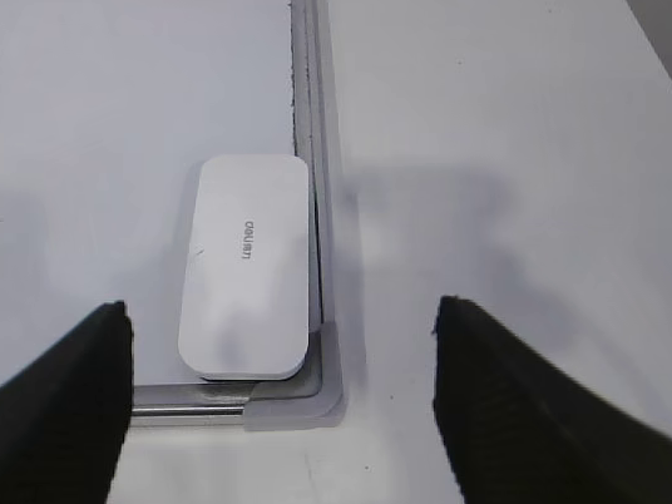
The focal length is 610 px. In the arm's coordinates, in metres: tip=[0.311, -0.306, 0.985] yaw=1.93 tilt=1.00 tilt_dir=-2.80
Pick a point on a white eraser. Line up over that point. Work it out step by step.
White eraser: at (248, 268)
Going straight down, the gripper lands at: (267, 493)
Error right in the picture ≈ -0.010 m
Error up in the picture ≈ 0.096 m
Picture right, in the arm's axes = (cos(yaw), sin(yaw)) = (cos(1.93), sin(1.93)) = (-0.352, 0.936)
Picture up, in the arm's axes = (-sin(yaw), cos(yaw)) = (-0.936, -0.352)
Move = error right * picture right + error up * picture up = -0.010 * (-0.352, 0.936) + 0.096 * (-0.936, -0.352) = (-0.086, -0.043) m
Goal = tip + move = (0.311, -0.306) + (-0.086, -0.043) = (0.225, -0.349) m
Distance to move = sqrt((-0.086)^2 + (-0.043)^2) = 0.096 m
Lined up before the move (within 0.02 m)? 0.096 >= 0.02, so no
